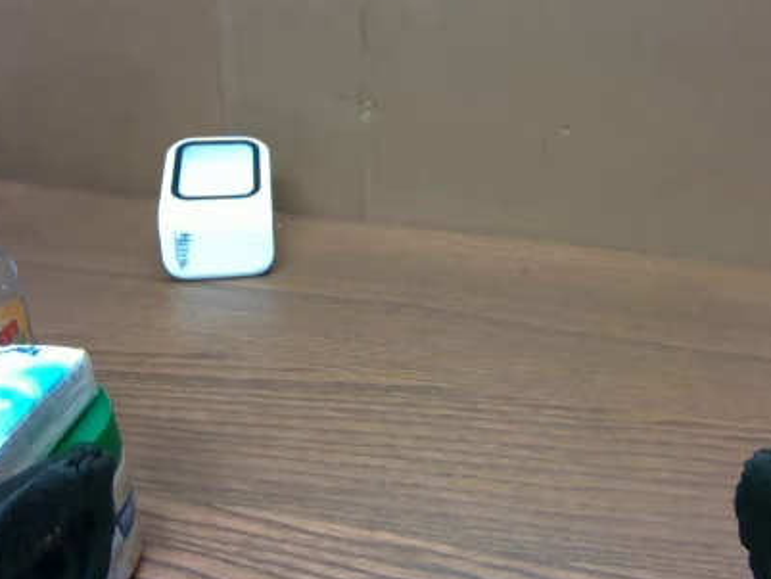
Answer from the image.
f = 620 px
1. In the real world, how wide is the white barcode scanner seen at (213, 208)? Roughly is fine.
Somewhere near 9 cm.
2. What's the depth to the white barcode scanner seen at (213, 208)? Roughly is fine.
The white barcode scanner seen at (213, 208) sits about 51 cm away.
